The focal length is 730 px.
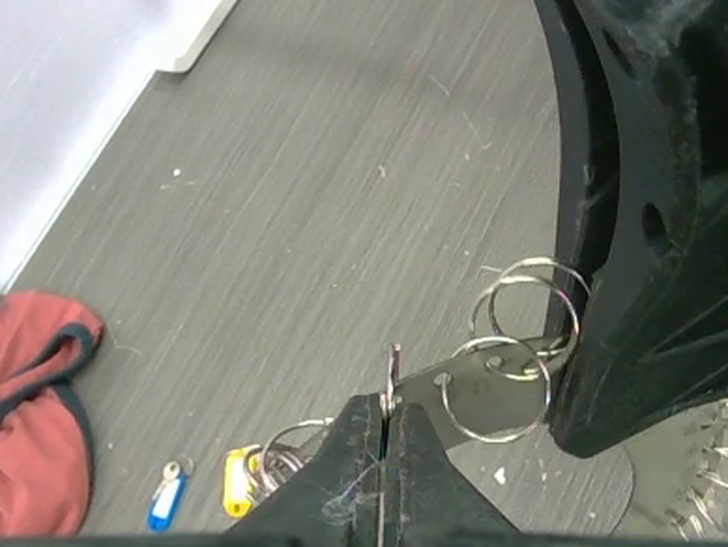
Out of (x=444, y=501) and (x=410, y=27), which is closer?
(x=444, y=501)

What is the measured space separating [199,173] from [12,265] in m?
0.211

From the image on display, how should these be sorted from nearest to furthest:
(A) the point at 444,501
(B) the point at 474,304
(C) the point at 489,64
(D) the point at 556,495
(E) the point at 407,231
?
(A) the point at 444,501, (D) the point at 556,495, (B) the point at 474,304, (E) the point at 407,231, (C) the point at 489,64

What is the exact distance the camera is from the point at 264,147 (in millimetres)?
678

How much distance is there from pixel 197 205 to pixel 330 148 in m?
0.133

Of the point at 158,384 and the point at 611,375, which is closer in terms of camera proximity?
the point at 611,375

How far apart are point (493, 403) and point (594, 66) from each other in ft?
0.231

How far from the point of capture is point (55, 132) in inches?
29.11

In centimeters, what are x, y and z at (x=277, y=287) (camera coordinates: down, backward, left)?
(1.2, -60.3, 7.0)

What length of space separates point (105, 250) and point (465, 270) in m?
0.347

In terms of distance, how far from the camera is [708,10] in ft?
0.252

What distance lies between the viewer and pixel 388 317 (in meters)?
0.554

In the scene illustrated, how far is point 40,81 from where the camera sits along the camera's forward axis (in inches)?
28.06

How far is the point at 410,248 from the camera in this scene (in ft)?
1.886

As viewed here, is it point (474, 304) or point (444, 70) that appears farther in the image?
point (444, 70)

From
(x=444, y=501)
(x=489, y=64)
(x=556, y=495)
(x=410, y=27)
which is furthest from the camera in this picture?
(x=410, y=27)

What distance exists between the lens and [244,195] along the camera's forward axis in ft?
2.167

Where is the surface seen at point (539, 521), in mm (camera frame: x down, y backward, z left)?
(157, -450, -112)

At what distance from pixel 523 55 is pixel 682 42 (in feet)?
1.873

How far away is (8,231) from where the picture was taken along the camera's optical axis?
72.8 cm

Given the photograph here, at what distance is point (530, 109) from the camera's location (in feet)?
1.944

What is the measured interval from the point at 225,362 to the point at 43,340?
0.173 metres

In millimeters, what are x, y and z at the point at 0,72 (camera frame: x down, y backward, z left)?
(-179, -680, 326)
